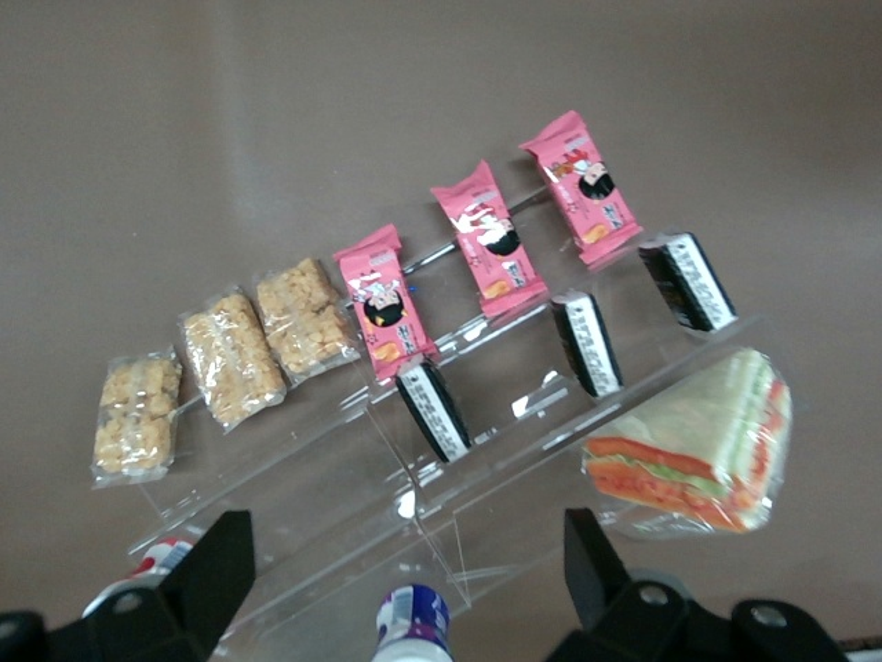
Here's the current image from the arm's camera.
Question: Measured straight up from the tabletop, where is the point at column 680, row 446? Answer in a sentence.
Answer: It's 227 millimetres up.

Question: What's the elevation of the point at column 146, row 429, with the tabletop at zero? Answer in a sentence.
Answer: Its height is 51 millimetres.

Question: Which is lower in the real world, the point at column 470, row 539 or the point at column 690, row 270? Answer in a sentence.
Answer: The point at column 470, row 539 is lower.

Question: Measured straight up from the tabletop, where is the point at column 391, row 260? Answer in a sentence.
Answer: Its height is 65 millimetres.

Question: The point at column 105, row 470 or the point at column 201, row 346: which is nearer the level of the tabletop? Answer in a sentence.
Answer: It's the point at column 201, row 346.

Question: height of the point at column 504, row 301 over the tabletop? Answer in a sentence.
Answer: Its height is 57 millimetres.

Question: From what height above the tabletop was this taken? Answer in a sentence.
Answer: It's 516 millimetres up.

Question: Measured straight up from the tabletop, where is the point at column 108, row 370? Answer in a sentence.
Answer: It's 0 millimetres up.

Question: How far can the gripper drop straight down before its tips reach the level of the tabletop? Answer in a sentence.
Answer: The tips are 365 millimetres up.

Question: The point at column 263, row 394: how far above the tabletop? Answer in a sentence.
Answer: It's 55 millimetres up.

